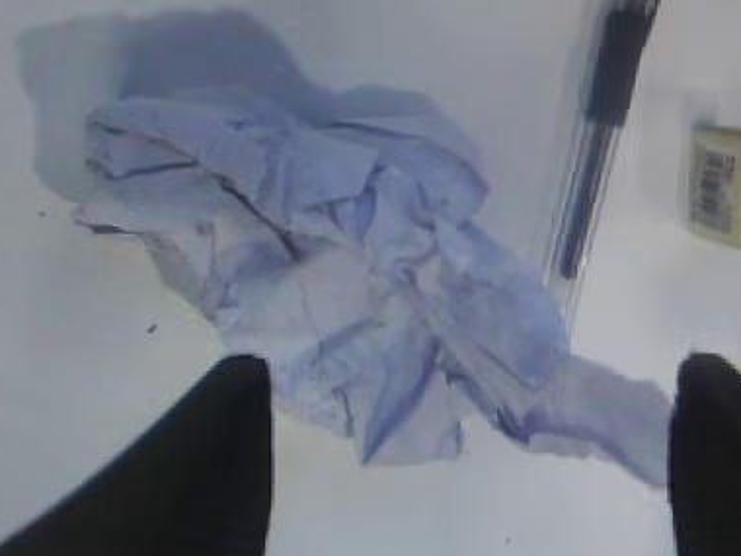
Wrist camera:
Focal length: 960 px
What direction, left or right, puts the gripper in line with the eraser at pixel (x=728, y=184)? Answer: Right, that's it.
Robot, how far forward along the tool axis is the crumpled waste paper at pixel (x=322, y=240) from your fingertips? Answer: Still 6.9cm.
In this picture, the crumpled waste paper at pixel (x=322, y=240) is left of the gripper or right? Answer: Left, as far as I can tell.
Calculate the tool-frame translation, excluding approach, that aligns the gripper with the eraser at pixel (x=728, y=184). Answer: It's 7.2cm right and 2.7cm down in the gripper's frame.
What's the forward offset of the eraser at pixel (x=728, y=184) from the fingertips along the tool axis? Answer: About 14.7cm, forward only.
